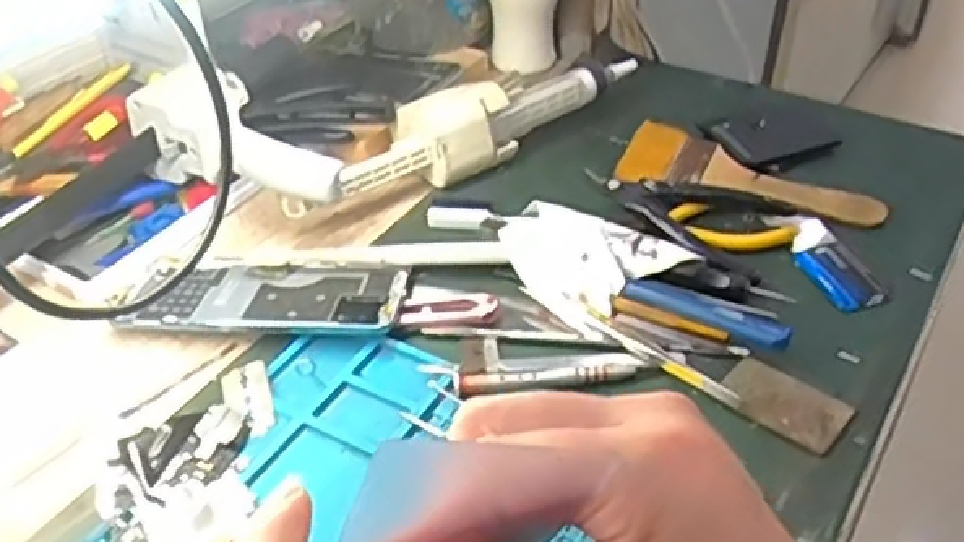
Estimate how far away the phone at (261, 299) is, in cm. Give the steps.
Edges: (117, 318), (392, 322)
Real span parallel to the image plane ≈ 15.6 cm
Span in pixels = √((392 - 117)² + (322 - 318)²) = 275 px
Focal length ≈ 950 px
Depth = focal length × real span / span in pixels = 950 × 15.6 / 275 = 53.9 cm
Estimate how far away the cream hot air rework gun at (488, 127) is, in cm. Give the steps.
Edges: (338, 177), (637, 66)
Real span parallel to the image plane ≈ 21.4 cm
Span in pixels = √((637 - 338)² + (177 - 66)²) = 319 px
Depth = focal length × real span / span in pixels = 950 × 21.4 / 319 = 63.7 cm
